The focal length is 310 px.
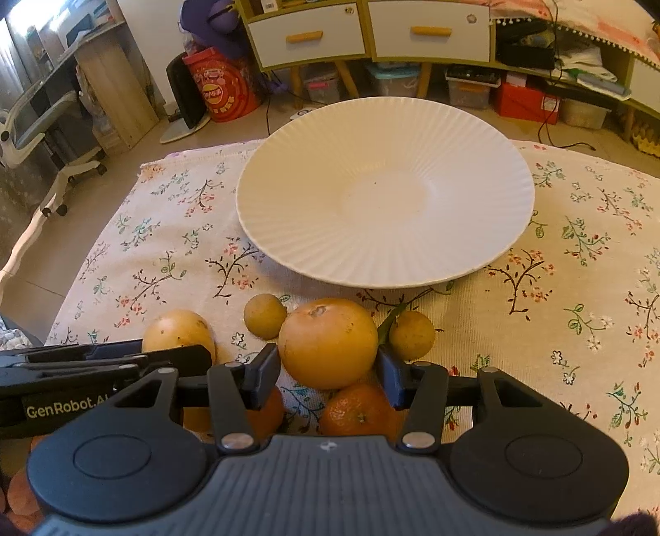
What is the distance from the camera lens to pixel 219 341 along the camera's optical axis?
195 millimetres

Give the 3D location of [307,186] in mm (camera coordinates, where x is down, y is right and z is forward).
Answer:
(-74, -16, 233)

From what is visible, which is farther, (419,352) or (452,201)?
(452,201)

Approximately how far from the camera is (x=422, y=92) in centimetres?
87.4

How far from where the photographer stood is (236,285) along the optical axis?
0.216 m

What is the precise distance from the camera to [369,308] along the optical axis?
0.187 m

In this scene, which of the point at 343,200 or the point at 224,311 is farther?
the point at 343,200

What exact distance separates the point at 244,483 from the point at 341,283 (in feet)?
0.368

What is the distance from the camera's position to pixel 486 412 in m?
0.063

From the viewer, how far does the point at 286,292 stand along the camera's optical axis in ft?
0.668

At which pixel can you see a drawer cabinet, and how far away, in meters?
(371, 33), 0.703 meters

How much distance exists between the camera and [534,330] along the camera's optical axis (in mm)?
150

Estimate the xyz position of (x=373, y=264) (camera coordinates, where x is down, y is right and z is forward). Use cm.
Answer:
(-0.9, 2.5, 16.5)

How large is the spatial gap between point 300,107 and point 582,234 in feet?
3.575

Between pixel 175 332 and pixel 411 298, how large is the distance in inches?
5.61

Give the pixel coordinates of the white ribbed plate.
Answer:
[384, 193]

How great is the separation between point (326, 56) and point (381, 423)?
1.039m

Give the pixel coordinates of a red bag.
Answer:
[222,86]

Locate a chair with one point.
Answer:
[48,122]

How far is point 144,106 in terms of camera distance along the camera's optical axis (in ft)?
4.315

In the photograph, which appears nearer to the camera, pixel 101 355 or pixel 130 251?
pixel 101 355

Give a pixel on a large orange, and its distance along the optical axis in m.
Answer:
[328,342], 0.140 m
